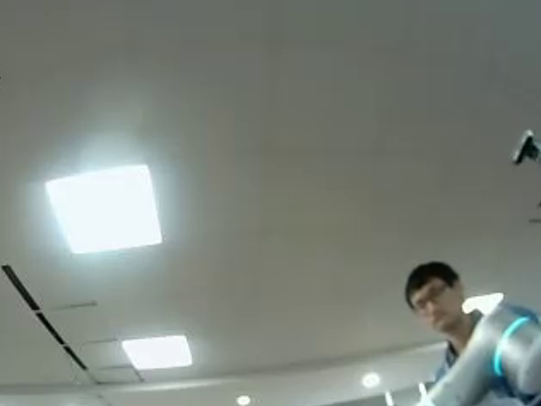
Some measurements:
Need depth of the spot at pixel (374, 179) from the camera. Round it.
219cm

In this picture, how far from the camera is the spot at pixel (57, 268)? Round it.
211cm

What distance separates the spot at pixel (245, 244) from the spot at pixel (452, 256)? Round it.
194cm

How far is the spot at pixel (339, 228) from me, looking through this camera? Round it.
245cm

